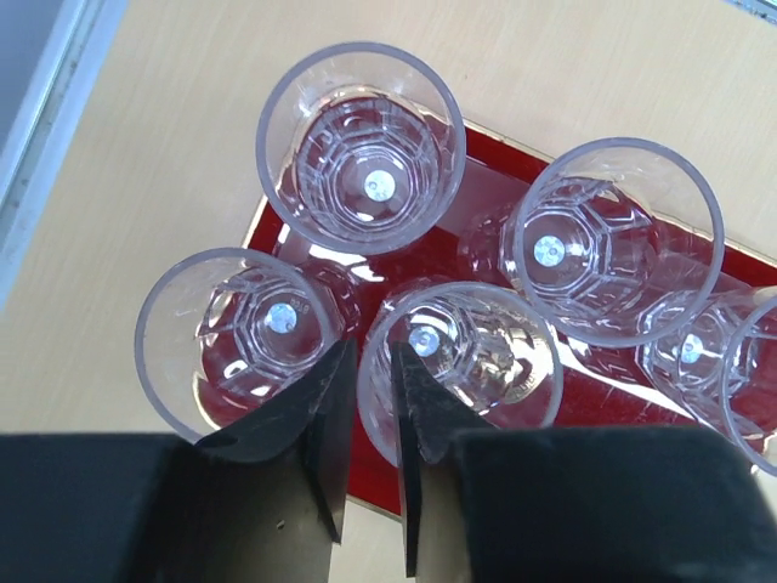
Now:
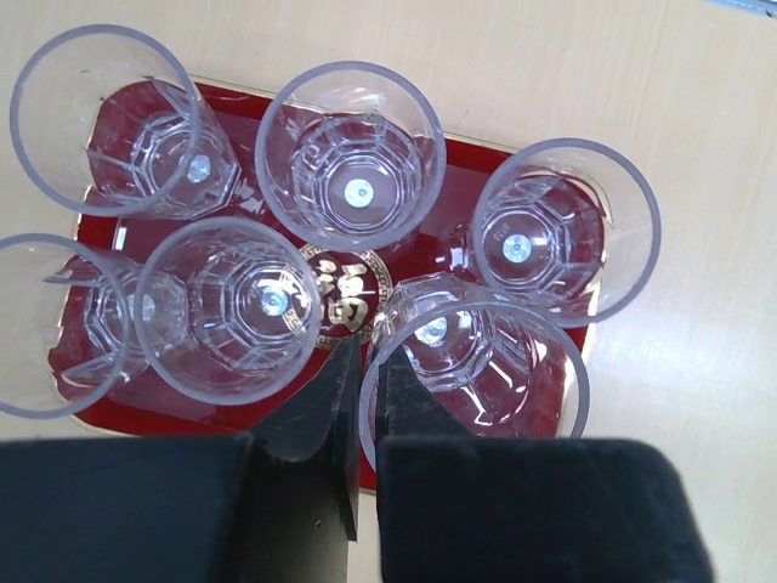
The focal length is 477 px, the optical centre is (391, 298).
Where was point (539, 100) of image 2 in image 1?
[753, 187]
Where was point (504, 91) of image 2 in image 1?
[718, 171]
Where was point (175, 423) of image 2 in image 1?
hidden
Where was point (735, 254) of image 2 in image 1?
out of view
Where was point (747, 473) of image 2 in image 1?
out of view
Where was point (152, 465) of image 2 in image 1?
on the gripper
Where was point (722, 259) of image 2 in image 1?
out of view
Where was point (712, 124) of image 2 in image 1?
out of view
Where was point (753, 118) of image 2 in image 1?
out of view
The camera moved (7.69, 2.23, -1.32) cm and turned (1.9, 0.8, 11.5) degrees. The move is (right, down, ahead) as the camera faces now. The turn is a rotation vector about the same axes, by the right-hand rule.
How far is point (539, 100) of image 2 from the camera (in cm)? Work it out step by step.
Match in image 1: (753, 187)
Lens distortion: small
Corrected for the turn = (753, 187) rotated by (-1.9, -0.8, -11.5) degrees = (712, 137)
Parallax in x = 712 - 539 = 173 px
Pixels from centre = 712 - 391 = 321 px
Depth = (focal length · move right - pixels from centre · move ahead) / parallax = (477 · 7.69 - 321 · (-1.32)) / 173 = (3668.13 - (-423.72)) / 173 = 4091.85 / 173 = 23.7 cm
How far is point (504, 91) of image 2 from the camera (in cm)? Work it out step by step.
Match in image 1: (718, 171)
Lens distortion: small
Corrected for the turn = (718, 171) rotated by (-1.9, -0.8, -11.5) degrees = (675, 128)
Parallax in x = 675 - 504 = 171 px
Pixels from centre = 675 - 391 = 284 px
Depth = (focal length · move right - pixels from centre · move ahead) / parallax = (477 · 7.69 - 284 · (-1.32)) / 171 = (3668.13 - (-374.88)) / 171 = 4043.01 / 171 = 23.6 cm
